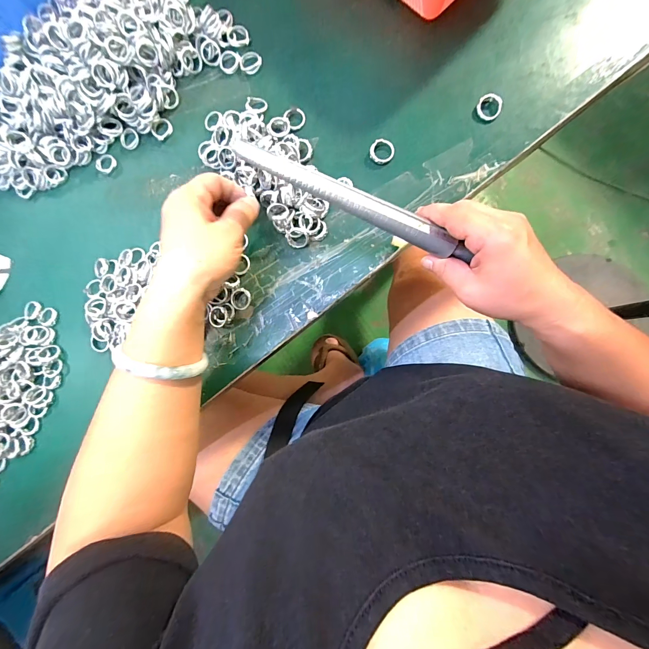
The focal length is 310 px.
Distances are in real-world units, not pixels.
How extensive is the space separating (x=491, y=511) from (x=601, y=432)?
71 mm

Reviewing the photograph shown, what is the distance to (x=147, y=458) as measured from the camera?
0.762 ft

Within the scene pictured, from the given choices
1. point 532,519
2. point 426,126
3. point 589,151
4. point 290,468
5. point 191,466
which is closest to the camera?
point 532,519

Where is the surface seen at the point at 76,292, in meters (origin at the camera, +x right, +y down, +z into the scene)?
(-0.276, -0.036, 0.349)

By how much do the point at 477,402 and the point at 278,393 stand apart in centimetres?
40.1

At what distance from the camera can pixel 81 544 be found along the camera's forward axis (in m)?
0.21

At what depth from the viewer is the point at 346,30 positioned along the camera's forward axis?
1.061 feet

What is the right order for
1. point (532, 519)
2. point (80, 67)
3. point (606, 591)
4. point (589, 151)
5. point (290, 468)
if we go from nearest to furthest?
point (606, 591) → point (532, 519) → point (290, 468) → point (80, 67) → point (589, 151)

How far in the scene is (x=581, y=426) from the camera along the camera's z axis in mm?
166

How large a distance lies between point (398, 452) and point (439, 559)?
5.4 centimetres

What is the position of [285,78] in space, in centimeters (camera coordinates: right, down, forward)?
(-4.1, -25.8, 32.9)

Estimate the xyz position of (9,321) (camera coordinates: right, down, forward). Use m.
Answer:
(-0.363, -0.004, 0.362)

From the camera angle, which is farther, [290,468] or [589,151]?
[589,151]

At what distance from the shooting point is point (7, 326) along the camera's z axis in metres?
0.35

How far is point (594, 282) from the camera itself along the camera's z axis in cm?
92.1

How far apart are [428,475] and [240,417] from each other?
0.39 meters

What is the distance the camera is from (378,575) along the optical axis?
144mm

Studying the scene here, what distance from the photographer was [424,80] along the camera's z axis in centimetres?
30.2

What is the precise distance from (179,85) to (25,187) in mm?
218

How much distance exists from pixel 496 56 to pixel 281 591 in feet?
1.45

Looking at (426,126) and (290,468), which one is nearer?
(290,468)

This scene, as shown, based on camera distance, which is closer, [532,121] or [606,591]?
[606,591]

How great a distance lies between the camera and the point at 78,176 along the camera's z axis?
36.8 cm
